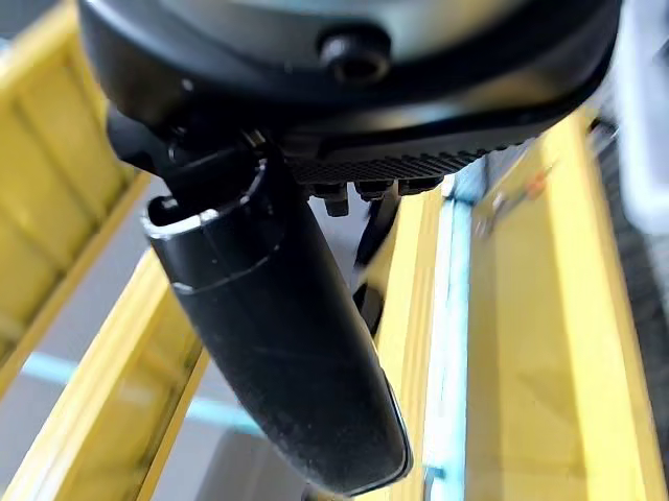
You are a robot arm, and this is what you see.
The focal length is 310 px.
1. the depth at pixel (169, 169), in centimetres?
5.3 cm
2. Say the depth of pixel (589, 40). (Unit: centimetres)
4.7 cm
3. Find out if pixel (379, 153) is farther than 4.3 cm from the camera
Yes
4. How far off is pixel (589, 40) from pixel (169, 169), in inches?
2.7 in
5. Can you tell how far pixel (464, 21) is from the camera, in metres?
0.043 m
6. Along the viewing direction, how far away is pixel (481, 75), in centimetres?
4.8 cm
